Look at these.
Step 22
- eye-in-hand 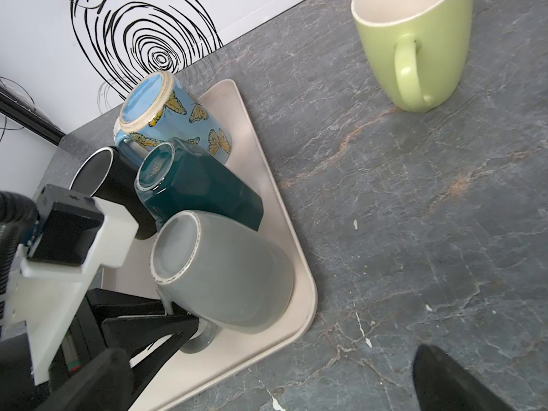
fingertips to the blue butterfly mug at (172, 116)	left: 10.4 centimetres, up: 1.0 centimetres, forward: 26.6 centimetres
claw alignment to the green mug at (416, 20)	right: 10.1 centimetres, up: 9.5 centimetres
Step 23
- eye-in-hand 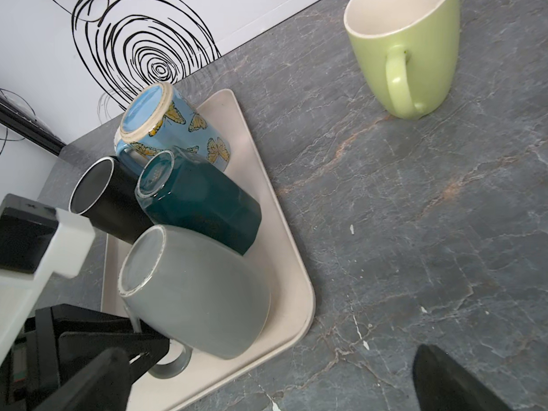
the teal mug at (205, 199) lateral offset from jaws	left: 5.4 centimetres
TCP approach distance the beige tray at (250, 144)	31.9 centimetres
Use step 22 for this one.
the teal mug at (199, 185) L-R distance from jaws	left: 5.6 centimetres
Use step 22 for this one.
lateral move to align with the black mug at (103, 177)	left: 18.7 centimetres
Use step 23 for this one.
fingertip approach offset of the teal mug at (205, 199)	17.0 centimetres
